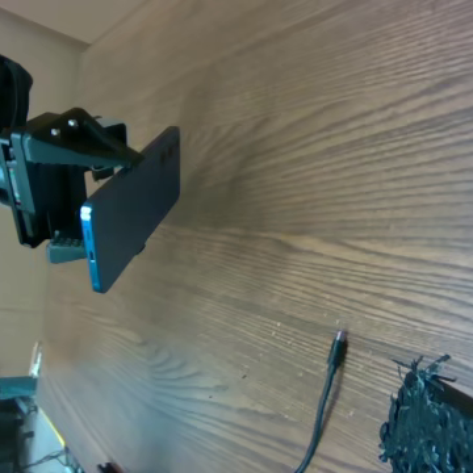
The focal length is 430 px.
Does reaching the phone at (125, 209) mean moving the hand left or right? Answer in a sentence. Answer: Horizontally, the phone at (125, 209) is offset from the gripper to the left.
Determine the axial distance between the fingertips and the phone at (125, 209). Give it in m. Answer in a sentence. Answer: Along where the gripper points, the separation between its tips and the phone at (125, 209) is 0.220 metres.
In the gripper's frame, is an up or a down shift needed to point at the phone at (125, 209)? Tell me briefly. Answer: Move down.
